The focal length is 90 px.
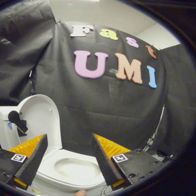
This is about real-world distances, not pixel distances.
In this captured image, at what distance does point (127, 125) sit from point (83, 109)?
50.3cm

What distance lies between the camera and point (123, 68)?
873mm

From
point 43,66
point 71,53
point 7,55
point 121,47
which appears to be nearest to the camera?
point 7,55

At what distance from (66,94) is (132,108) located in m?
0.686

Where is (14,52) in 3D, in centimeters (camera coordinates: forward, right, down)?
(34.6, -55.9, -41.0)

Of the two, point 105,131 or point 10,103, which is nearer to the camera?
point 10,103

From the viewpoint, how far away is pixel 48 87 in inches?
27.67

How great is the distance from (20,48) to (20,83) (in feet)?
1.141

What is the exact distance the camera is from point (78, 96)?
77.5 centimetres

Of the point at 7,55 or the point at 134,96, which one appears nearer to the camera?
the point at 7,55

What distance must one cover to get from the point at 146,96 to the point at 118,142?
0.653m

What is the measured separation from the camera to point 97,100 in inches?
31.73

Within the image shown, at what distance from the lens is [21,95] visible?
19.82 inches

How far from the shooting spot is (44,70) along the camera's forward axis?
0.697 m

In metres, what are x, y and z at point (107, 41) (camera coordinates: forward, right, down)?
(0.867, 0.175, -0.765)

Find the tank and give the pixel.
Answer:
(2,128)

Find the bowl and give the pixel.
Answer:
[77, 169]

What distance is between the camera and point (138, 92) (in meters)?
0.915

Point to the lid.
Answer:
(41, 117)

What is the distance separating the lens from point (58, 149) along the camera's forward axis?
446 millimetres

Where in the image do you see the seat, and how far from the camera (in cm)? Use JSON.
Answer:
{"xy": [56, 163], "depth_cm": 30.3}
